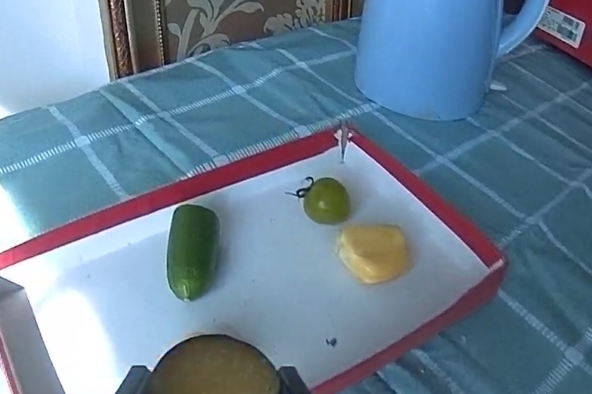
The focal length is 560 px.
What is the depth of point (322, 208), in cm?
40.0
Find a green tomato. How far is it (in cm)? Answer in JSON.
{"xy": [327, 202], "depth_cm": 39.9}
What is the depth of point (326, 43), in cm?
65.2
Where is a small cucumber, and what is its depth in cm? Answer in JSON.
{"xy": [194, 238], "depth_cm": 36.5}
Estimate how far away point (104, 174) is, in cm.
47.6
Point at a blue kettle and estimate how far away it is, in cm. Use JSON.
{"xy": [430, 39], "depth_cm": 48.7}
